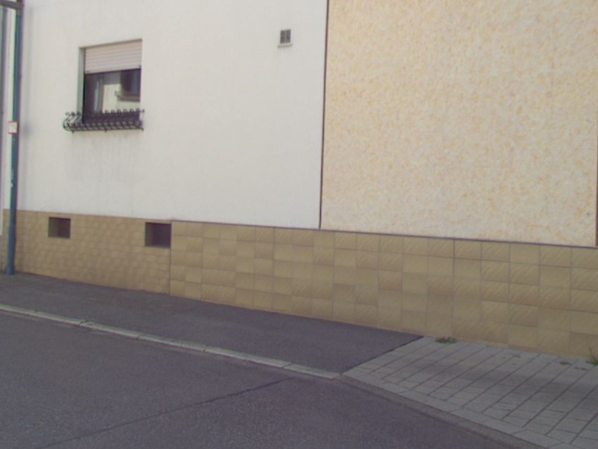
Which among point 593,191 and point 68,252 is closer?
point 593,191

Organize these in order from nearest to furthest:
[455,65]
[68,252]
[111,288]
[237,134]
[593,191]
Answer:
[593,191] → [455,65] → [237,134] → [111,288] → [68,252]

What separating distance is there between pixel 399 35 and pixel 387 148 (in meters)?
1.24

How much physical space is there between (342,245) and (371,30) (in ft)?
8.02

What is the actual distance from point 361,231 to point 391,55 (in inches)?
77.6

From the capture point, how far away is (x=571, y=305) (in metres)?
7.20

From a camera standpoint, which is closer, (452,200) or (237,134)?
(452,200)

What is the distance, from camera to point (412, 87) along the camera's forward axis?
8172mm

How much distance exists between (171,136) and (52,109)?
2797mm

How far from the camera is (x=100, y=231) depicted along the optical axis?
441 inches

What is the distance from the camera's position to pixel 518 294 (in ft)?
24.6

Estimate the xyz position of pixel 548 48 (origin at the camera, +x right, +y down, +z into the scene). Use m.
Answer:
(2.49, -1.70, 7.30)

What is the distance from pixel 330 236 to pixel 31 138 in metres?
6.13

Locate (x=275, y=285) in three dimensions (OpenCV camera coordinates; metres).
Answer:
(-0.29, 0.73, 9.23)

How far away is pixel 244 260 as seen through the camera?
9.51 meters

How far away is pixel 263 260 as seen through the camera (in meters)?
9.33

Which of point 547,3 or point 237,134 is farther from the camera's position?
point 237,134

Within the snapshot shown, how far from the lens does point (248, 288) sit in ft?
31.1

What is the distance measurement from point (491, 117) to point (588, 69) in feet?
3.38

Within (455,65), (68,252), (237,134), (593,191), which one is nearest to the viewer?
(593,191)

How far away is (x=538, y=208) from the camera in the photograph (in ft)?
24.3

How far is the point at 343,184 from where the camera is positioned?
8726mm

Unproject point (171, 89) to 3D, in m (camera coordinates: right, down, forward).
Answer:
(-1.80, -1.85, 10.29)
